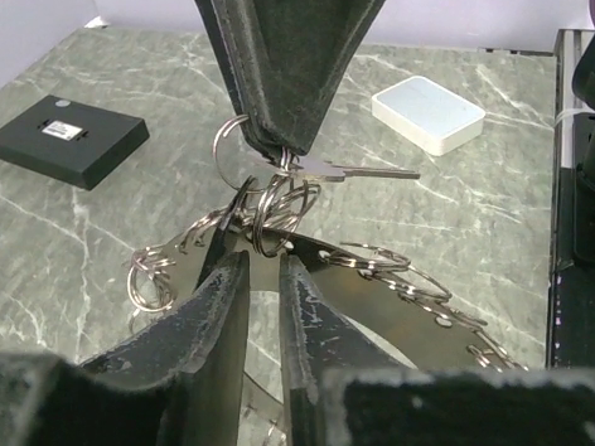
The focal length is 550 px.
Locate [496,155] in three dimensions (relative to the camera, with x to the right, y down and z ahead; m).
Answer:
(0.193, -0.066, 0.530)

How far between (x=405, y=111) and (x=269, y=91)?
465mm

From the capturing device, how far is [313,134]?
0.13 meters

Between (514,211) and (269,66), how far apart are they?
40.6 cm

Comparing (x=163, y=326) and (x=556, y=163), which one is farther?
(x=556, y=163)

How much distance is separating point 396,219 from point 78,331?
0.927 ft

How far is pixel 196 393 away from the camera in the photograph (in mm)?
70

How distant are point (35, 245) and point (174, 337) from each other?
18.91 inches

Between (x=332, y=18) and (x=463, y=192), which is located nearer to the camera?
(x=332, y=18)

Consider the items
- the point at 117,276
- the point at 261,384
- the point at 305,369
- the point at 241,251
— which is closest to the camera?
the point at 305,369

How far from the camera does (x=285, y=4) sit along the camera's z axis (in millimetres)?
126

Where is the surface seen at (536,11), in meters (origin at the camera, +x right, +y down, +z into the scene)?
(0.301, -0.266, 0.678)

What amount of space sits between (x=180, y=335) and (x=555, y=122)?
55.9 cm

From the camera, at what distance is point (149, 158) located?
0.59m

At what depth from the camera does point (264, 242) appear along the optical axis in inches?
5.86

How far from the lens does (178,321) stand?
96 millimetres

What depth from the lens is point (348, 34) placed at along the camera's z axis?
5.27 inches

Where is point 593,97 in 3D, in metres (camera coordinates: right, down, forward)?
(0.222, -0.094, 0.407)

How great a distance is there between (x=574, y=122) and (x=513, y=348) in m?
0.27

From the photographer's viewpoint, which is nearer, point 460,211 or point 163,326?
point 163,326

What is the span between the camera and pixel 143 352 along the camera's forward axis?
82 mm

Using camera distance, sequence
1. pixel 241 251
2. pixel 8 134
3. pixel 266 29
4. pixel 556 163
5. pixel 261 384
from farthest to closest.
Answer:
pixel 8 134 > pixel 556 163 > pixel 261 384 > pixel 241 251 > pixel 266 29

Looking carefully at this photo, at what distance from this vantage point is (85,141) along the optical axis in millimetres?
580
